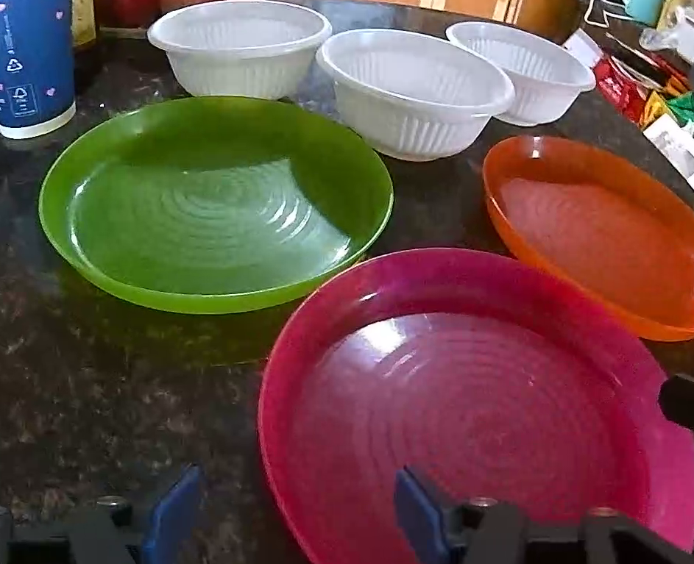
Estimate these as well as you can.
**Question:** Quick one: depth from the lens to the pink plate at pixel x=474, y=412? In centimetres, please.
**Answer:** 22.3 cm from the camera.

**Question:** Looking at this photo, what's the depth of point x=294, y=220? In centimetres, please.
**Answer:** Roughly 29.8 cm.

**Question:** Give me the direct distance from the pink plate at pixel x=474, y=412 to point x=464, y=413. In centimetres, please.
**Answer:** 0.5 cm or so.

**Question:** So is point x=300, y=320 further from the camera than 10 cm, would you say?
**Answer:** Yes

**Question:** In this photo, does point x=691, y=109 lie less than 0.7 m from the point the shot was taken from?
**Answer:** No

